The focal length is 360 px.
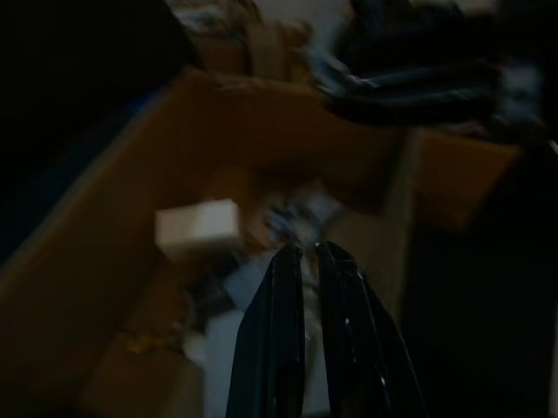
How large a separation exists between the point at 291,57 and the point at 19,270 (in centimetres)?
85.8

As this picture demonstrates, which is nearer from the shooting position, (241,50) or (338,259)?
(338,259)

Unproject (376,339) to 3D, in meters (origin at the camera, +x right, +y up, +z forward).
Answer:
(0.018, -0.026, 0.070)

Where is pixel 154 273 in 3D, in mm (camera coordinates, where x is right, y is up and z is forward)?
(-156, -80, 433)

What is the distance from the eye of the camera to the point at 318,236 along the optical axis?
1.486ft

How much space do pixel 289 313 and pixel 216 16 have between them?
1043 mm

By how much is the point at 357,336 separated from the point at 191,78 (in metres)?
0.421

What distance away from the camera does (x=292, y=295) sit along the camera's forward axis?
0.079 metres

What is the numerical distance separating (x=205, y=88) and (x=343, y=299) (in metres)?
0.415

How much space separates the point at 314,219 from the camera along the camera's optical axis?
46.2 centimetres

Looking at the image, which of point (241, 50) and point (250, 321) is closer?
point (250, 321)

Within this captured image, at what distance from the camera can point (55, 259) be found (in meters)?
0.298

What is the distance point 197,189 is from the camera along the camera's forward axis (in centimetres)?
49.7

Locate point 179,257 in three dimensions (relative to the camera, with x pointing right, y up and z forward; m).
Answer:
(-0.123, -0.058, 0.423)

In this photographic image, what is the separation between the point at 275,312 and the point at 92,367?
379 mm

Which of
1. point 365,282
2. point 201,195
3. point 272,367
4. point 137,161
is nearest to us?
point 272,367

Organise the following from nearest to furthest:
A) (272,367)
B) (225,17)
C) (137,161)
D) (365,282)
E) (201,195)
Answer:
(272,367) → (365,282) → (137,161) → (201,195) → (225,17)

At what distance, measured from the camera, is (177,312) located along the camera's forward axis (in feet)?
1.338

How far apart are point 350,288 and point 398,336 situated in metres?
0.014

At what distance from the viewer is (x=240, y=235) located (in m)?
0.425

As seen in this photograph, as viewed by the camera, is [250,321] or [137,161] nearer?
[250,321]

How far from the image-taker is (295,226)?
0.455 m

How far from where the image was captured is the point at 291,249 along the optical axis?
4.00 inches
